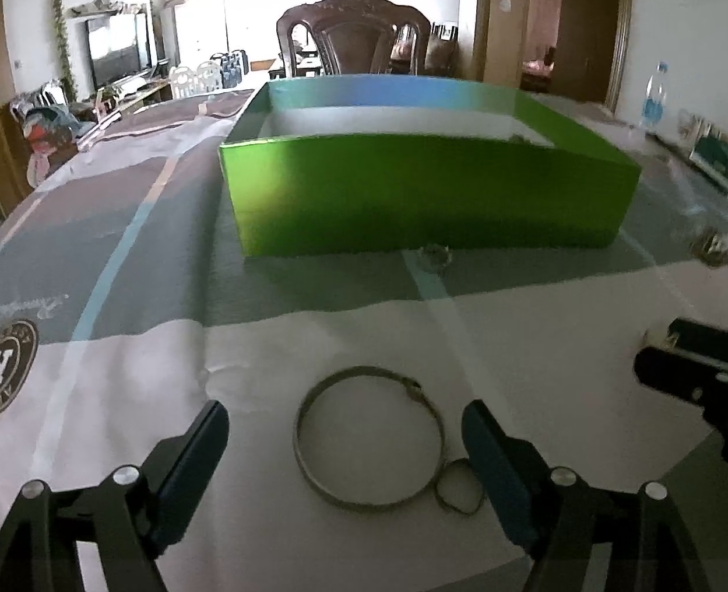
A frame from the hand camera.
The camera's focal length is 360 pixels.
the green box located at [425, 195] range from camera: 19.2 cm
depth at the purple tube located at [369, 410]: not visible
cloth pixel: [68, 265]
camera-to-pixel [533, 200] distance: 20.0 cm
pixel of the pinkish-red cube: pinkish-red cube not found
